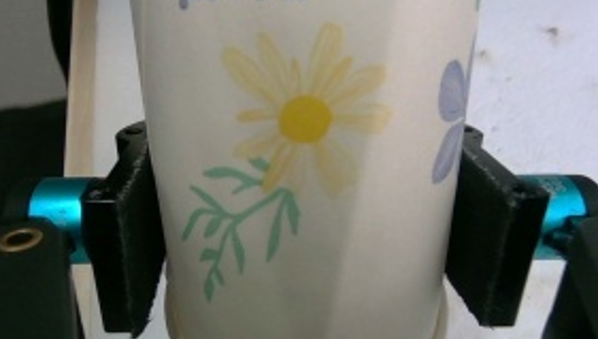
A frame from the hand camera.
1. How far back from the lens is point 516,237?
~85mm.
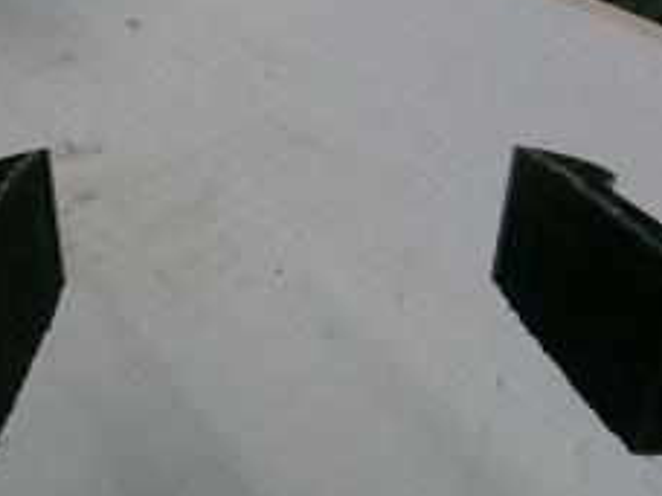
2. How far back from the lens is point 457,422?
~203mm.
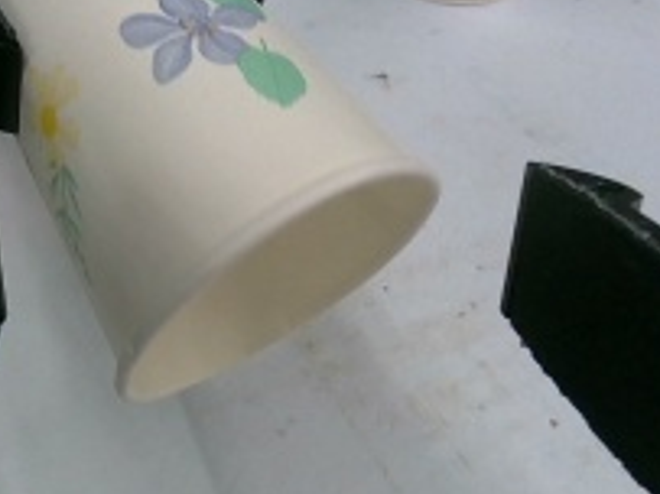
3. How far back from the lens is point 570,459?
~223mm.
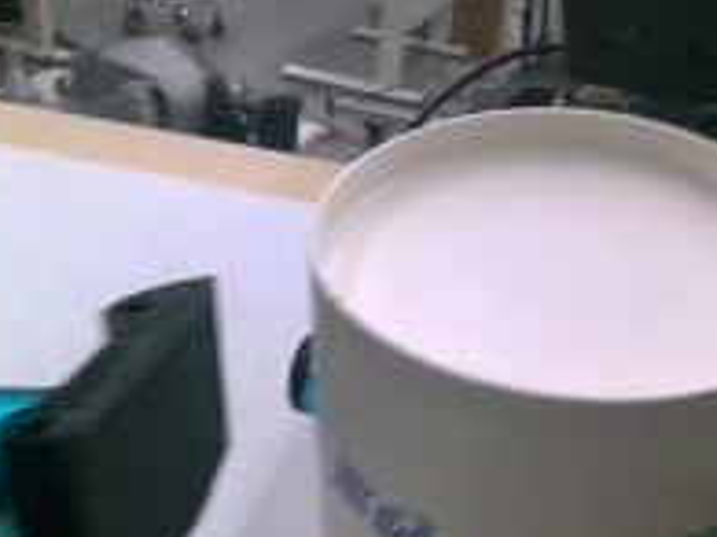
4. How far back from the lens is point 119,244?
~428mm.
